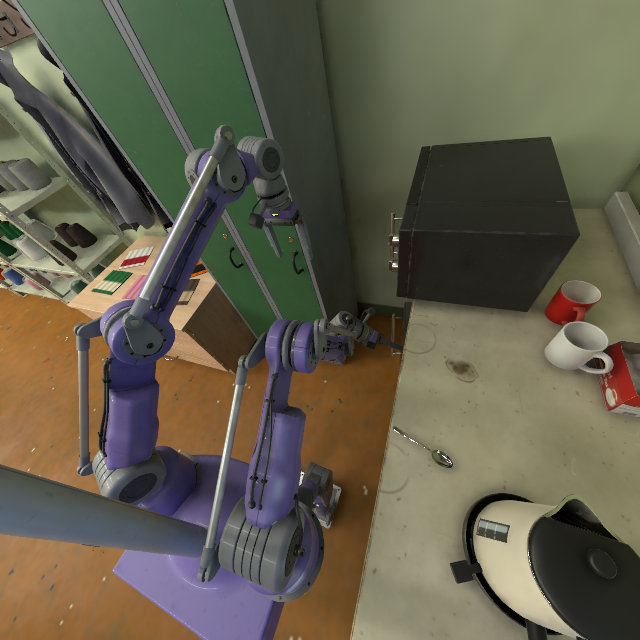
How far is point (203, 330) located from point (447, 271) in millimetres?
1306

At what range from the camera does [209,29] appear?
21.75 inches

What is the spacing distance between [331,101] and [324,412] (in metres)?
1.491

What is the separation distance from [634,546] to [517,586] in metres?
0.293

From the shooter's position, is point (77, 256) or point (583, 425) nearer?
point (583, 425)

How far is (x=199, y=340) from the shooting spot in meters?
1.495

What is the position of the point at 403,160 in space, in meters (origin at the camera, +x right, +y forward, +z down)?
(0.334, 1.050, -0.638)

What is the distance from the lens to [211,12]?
0.530 m

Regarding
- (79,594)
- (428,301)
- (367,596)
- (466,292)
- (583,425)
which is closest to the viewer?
(367,596)

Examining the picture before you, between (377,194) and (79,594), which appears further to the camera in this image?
(79,594)

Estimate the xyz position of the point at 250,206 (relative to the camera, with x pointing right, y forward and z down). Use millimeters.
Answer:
(-238, 899, -389)

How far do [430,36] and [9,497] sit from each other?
1.287 metres

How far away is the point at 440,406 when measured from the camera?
2.107ft

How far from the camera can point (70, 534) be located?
1.039 feet

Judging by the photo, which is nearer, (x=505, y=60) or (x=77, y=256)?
(x=505, y=60)

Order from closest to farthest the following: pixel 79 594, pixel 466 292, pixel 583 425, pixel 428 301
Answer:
pixel 583 425
pixel 466 292
pixel 428 301
pixel 79 594

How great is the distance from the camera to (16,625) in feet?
4.147

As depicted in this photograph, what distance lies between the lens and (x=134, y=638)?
115.4 cm

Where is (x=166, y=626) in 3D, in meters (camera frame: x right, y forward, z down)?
(-0.676, 1.156, 1.350)

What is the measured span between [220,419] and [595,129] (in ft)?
6.937

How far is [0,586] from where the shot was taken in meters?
1.374

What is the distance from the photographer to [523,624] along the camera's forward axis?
1.344ft

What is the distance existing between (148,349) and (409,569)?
61.8 centimetres
